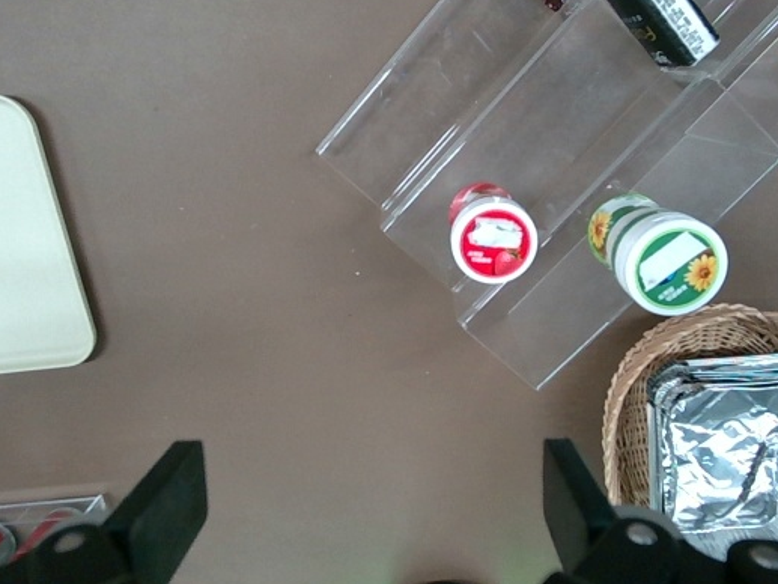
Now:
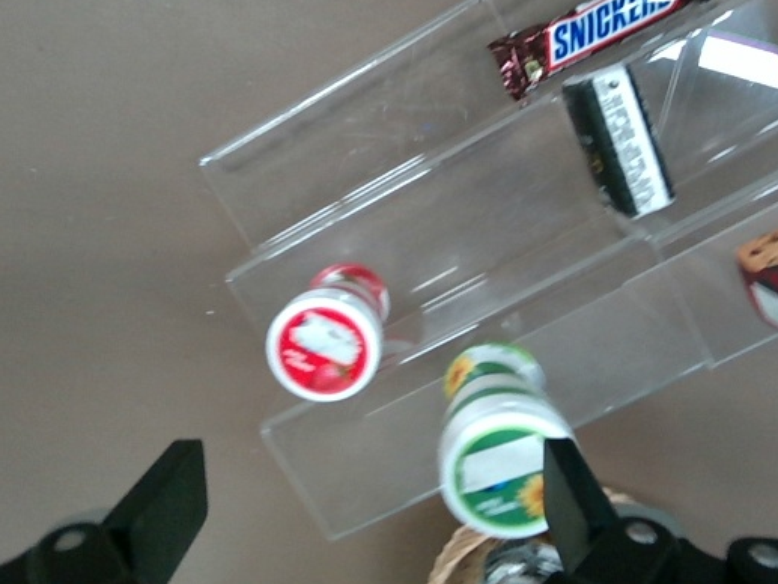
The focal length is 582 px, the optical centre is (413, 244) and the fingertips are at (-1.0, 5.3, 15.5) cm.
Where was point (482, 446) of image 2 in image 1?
[650, 252]
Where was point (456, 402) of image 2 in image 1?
[612, 240]
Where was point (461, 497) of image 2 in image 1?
[646, 294]
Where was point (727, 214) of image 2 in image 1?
[766, 35]
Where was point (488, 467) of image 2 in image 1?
[658, 266]
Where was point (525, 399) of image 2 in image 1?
[667, 213]
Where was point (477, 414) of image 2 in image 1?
[638, 234]
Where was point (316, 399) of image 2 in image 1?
[502, 281]
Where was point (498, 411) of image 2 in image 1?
[652, 226]
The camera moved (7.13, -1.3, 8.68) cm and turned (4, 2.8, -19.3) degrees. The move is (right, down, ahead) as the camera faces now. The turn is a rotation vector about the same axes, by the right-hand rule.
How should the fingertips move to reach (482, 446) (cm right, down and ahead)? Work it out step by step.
In image 1: (650, 252)
Lens distortion: small
With the camera's turn undone = (650, 252) rotated by (-4, -2.8, 19.3) degrees = (597, 364)
Disparity in x = 597 − 482 = 115 px
Pixels from centre = 597 − 413 = 184 px
Depth = (focal length × move right − pixels from centre × move ahead) ÷ disparity = (582 × 7.13 − 184 × 8.68) ÷ 115 = (4149.66 − 1597.12) ÷ 115 = 2552.54 ÷ 115 = 22.2 cm
Right of the camera = (x − centre x) × depth ÷ focal length = (482 − 413) × 22.2 ÷ 582 = 2.6 cm
Down from the camera = (y − centre y) × depth ÷ focal length = (446 − 244) × 22.2 ÷ 582 = 7.7 cm
From the fingertips = (right, down, depth) − fingertips = (2.6, 7.7, 22.2) − (-1.0, 5.3, 15.5) = (3.6, 2.4, 6.7) cm
Between the fingers? no
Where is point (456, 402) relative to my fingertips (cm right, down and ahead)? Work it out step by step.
In image 1: (612, 240)
Lens distortion: small
With the camera's turn undone = (612, 240) rotated by (-4, -2.8, 19.3) degrees = (566, 340)
Disparity in x = 566 − 456 = 110 px
Pixels from centre = 566 − 413 = 153 px
Depth = (focal length × move right − pixels from centre × move ahead) ÷ disparity = (582 × 7.13 − 153 × 8.68) ÷ 110 = (4149.66 − 1328.04) ÷ 110 = 2821.62 ÷ 110 = 25.7 cm
Right of the camera = (x − centre x) × depth ÷ focal length = (456 − 413) × 25.7 ÷ 582 = 1.9 cm
Down from the camera = (y − centre y) × depth ÷ focal length = (402 − 244) × 25.7 ÷ 582 = 7.0 cm
From the fingertips = (right, down, depth) − fingertips = (1.9, 7.0, 25.7) − (-1.0, 5.3, 15.5) = (2.9, 1.7, 10.2) cm
Between the fingers? no
